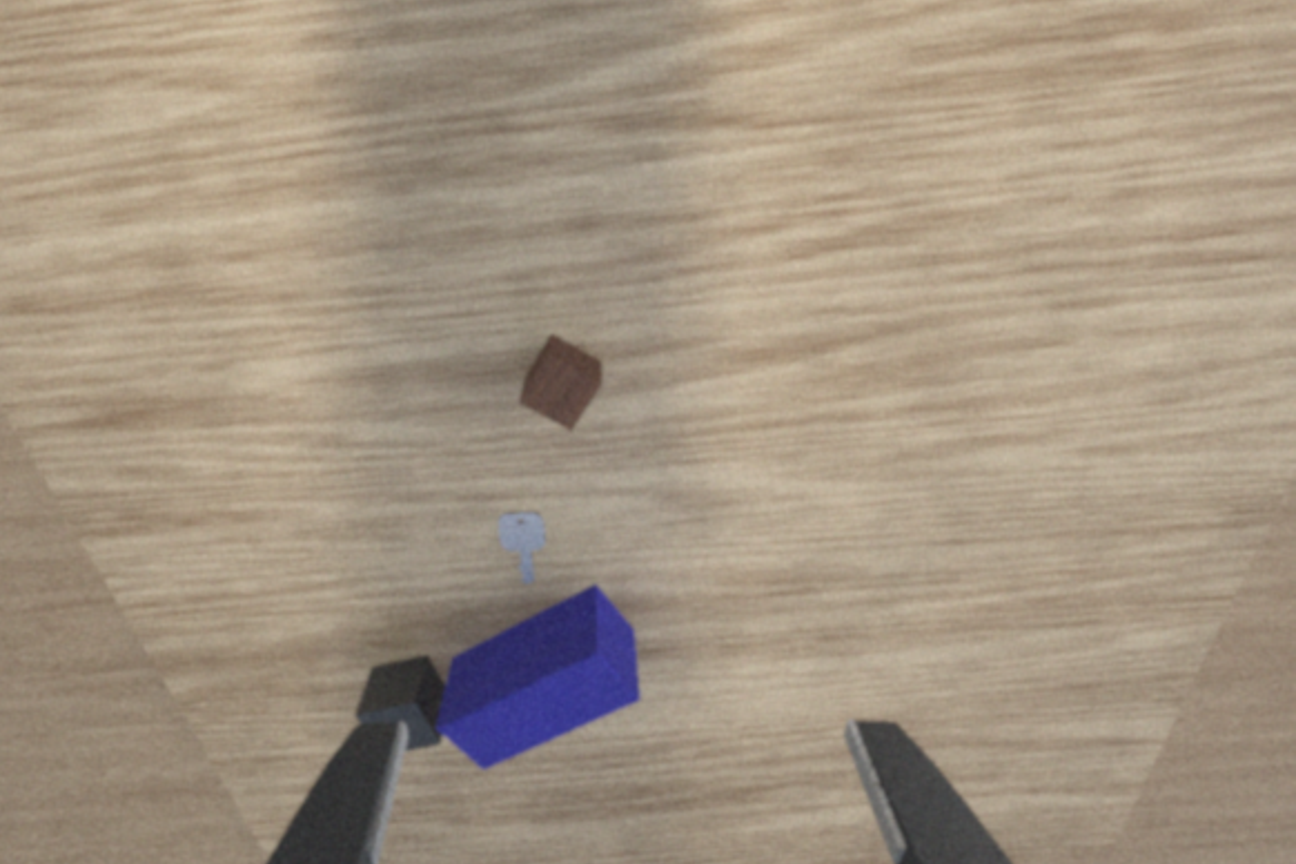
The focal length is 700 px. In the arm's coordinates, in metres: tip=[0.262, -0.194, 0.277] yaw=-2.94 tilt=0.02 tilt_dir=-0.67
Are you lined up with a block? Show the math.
Block: at (562, 381)
Spot straight below the gripper: (601, 307)
Gap right in the image ~ -0.019 m
Gap up in the image ~ -0.027 m
Image right, in the arm's axes = (cos(yaw), sin(yaw)) = (cos(-2.94), sin(-2.94)) = (-0.980, -0.200)
Image up, in the arm's axes = (-sin(yaw), cos(yaw)) = (0.200, -0.980)
Move = gap right * image right + gap up * image up = -0.019 * (-0.980, -0.200) + (-0.027) * (0.200, -0.980) = (0.013, 0.030) m
Target = tip + move = (0.262, -0.194) + (0.013, 0.030) = (0.275, -0.164) m
Length of the move = sqrt(0.013**2 + 0.030**2) = 0.033 m
Lined up (within 0.02 m)? 0.033 >= 0.02, so no
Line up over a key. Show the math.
Key: at (522, 537)
Spot straight below the gripper: (601, 307)
Gap right in the image ~ -0.044 m
Gap up in the image ~ -0.139 m
Image right, in the arm's axes = (cos(yaw), sin(yaw)) = (cos(-2.94), sin(-2.94)) = (-0.980, -0.200)
Image up, in the arm's axes = (-sin(yaw), cos(yaw)) = (0.200, -0.980)
Move = gap right * image right + gap up * image up = -0.044 * (-0.980, -0.200) + (-0.139) * (0.200, -0.980) = (0.015, 0.145) m
Target = tip + move = (0.262, -0.194) + (0.015, 0.145) = (0.277, -0.049) m
Length of the move = sqrt(0.015**2 + 0.145**2) = 0.146 m
Lined up already (within 0.02 m)? 0.146 >= 0.02, so no
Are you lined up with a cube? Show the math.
Cube: at (406, 700)
Spot straight below the gripper: (601, 307)
Gap right in the image ~ -0.118 m
Gap up in the image ~ -0.240 m
Image right, in the arm's axes = (cos(yaw), sin(yaw)) = (cos(-2.94), sin(-2.94)) = (-0.980, -0.200)
Image up, in the arm's axes = (-sin(yaw), cos(yaw)) = (0.200, -0.980)
Move = gap right * image right + gap up * image up = -0.118 * (-0.980, -0.200) + (-0.240) * (0.200, -0.980) = (0.068, 0.259) m
Target = tip + move = (0.262, -0.194) + (0.068, 0.259) = (0.330, 0.065) m
Length of the move = sqrt(0.068**2 + 0.259**2) = 0.268 m
Lined up (within 0.02 m)? 0.268 >= 0.02, so no
